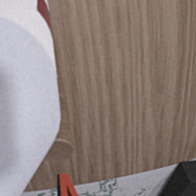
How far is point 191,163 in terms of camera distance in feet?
1.047

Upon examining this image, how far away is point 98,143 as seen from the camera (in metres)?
0.267

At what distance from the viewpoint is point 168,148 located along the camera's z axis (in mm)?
298

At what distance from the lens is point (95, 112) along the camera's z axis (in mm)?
240

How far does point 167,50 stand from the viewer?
21.5 cm
